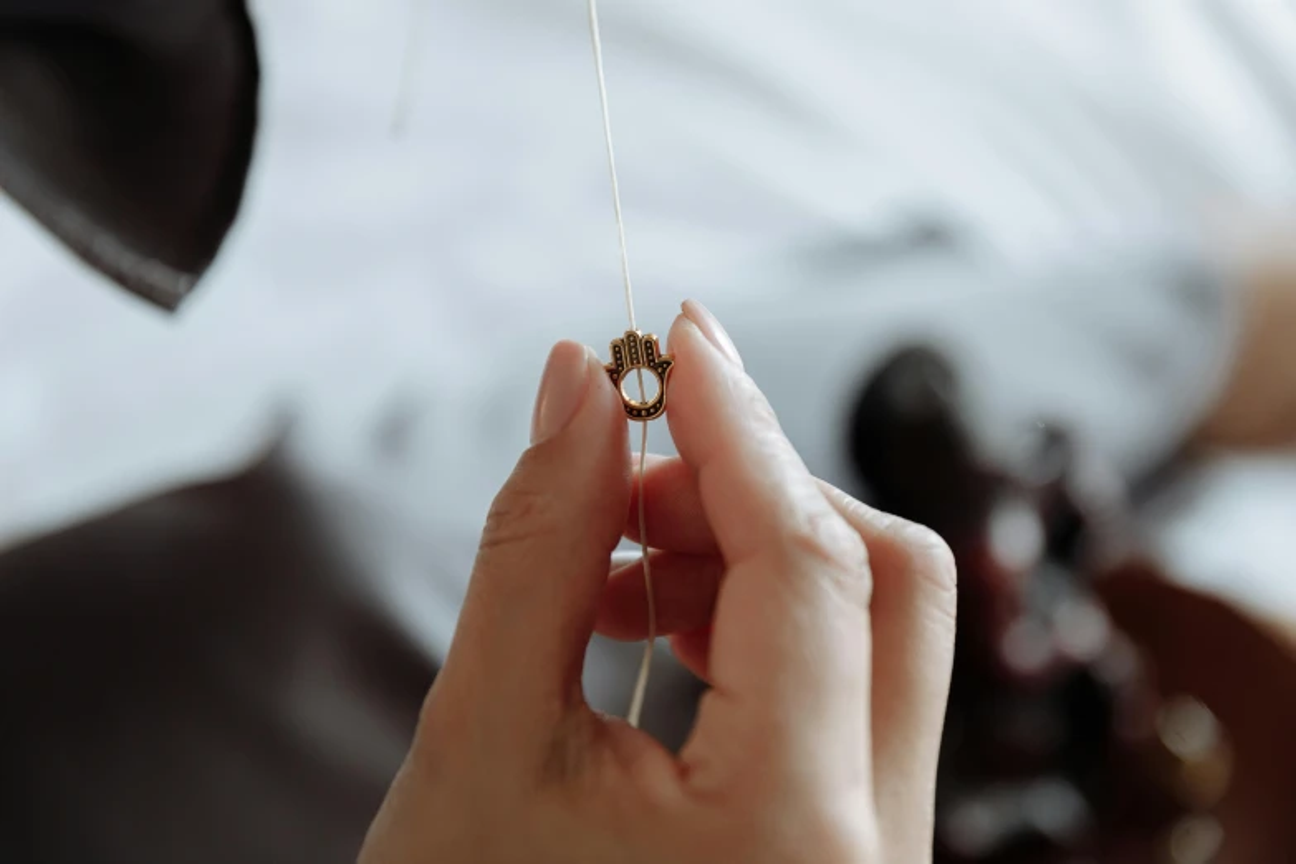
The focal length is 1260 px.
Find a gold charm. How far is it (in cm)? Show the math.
Location: (639, 360)
Opposite edges: (633, 330), (648, 419)
Span in the image = √((648 - 633)² + (419 - 330)²) = 90 px
Real span ≈ 1.3 cm
Depth = focal length · real span / span in the image = 1260 · 1.3 / 90 = 18.2 cm
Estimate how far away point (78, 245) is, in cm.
22.4
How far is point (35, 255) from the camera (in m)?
0.223
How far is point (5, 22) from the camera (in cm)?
21.8
